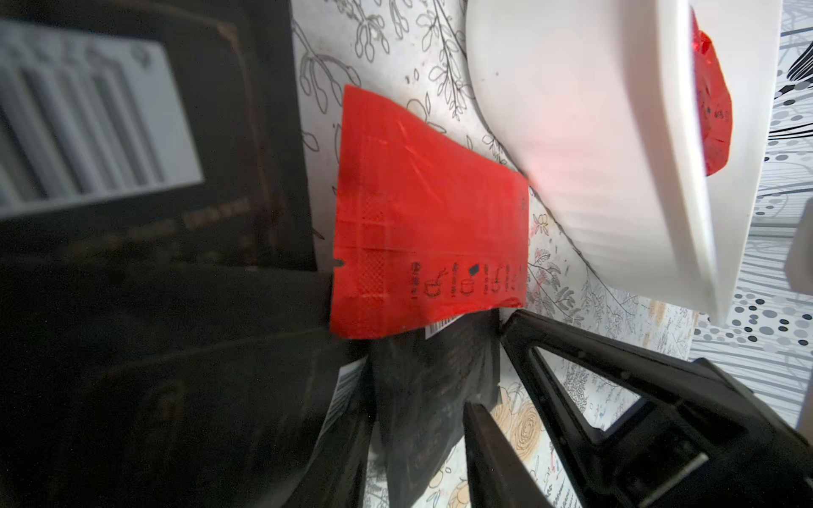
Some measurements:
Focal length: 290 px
The gap between the jaw tips and the red tea bag at (432, 227) is about 0.060 m.
For the jaws to reach the black tea bag at (436, 374), they need to travel 0.009 m right, 0.007 m up and 0.011 m forward.
